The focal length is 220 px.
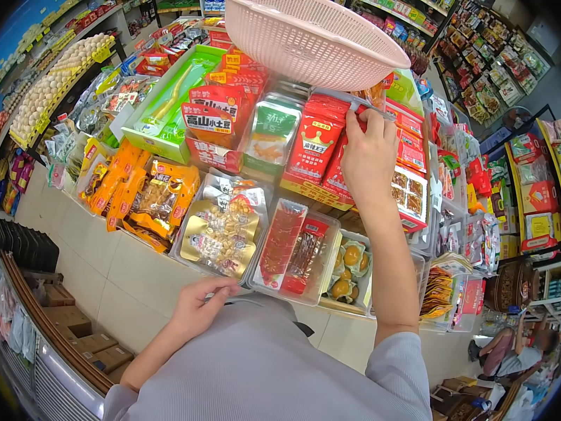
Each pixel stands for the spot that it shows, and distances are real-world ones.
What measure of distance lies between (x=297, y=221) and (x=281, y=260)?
8.8 centimetres

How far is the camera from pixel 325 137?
315 mm

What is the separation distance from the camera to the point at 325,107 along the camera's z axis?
30.3 cm

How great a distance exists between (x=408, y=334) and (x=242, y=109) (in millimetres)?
439

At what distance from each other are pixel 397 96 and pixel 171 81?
20.82 inches

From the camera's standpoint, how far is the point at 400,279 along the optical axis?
26.3 centimetres

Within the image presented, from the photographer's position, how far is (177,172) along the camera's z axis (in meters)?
0.434

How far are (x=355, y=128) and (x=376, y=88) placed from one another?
0.589ft

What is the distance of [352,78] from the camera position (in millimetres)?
272

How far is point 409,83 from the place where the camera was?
0.364 meters

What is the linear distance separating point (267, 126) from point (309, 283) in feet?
1.233

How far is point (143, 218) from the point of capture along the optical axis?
0.413 meters

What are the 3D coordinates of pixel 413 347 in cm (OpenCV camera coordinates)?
(19.9, 20.2, 22.5)

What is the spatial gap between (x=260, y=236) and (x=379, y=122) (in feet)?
1.003

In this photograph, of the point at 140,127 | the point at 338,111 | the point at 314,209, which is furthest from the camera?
the point at 314,209

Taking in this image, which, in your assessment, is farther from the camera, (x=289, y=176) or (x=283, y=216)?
(x=283, y=216)

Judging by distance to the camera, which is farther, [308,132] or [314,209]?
[314,209]

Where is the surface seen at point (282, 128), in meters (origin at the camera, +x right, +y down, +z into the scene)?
(0.003, -0.130, 0.325)

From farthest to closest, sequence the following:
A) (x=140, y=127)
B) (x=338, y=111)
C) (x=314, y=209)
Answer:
(x=314, y=209)
(x=140, y=127)
(x=338, y=111)

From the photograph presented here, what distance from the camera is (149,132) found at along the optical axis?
33.4 centimetres

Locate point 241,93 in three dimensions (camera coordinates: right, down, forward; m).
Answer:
(-0.052, -0.157, 0.256)

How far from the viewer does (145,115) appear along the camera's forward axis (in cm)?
34.3

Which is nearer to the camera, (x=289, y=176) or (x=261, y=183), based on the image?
(x=289, y=176)
